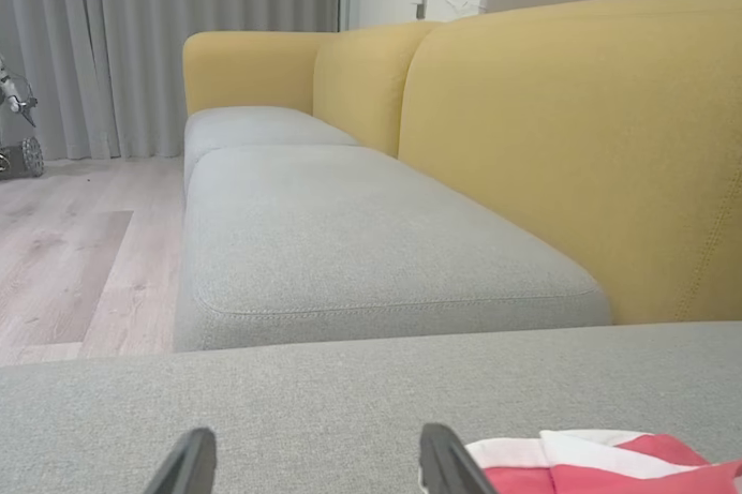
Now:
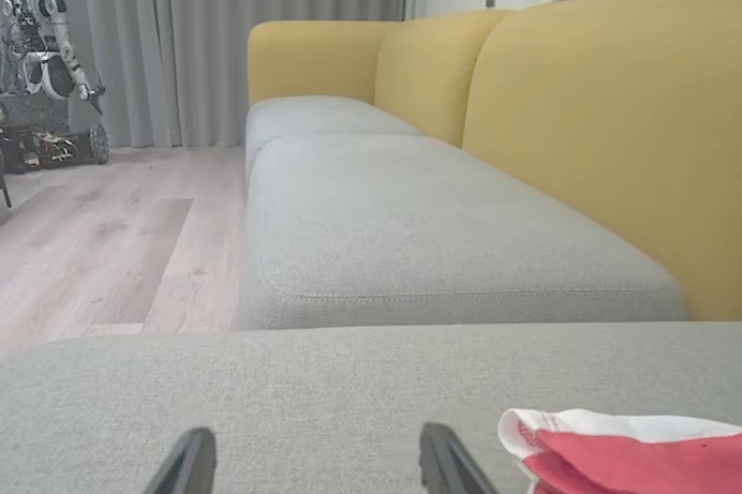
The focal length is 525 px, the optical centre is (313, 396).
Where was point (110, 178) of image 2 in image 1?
[46, 192]
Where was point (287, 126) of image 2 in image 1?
[225, 138]
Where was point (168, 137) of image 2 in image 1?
[106, 149]
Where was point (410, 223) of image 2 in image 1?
[343, 236]
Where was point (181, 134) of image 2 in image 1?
[119, 145]
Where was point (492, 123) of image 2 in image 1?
[425, 133]
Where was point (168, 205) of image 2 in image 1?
[107, 218]
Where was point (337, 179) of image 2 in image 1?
[272, 192]
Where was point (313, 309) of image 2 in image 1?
[248, 326]
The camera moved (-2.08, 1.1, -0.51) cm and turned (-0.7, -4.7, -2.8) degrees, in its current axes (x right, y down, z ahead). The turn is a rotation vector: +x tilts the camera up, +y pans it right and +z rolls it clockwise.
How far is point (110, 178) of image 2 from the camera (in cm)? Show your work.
Match in image 1: (46, 192)
Lens distortion: small
Without the rotation = (46, 192) rotated by (0.7, 4.7, 2.8) degrees = (107, 181)
Shift in x = 107 − 110 = -3 px, too small to triangulate
Depth by eye ≈ 260.8 cm
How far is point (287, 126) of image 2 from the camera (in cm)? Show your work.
Match in image 1: (225, 138)
Lens distortion: small
Without the rotation = (225, 138) rotated by (0.7, 4.7, 2.8) degrees = (281, 130)
Shift in x = 281 − 287 = -6 px, too small to triangulate
Depth by eye ≈ 165.6 cm
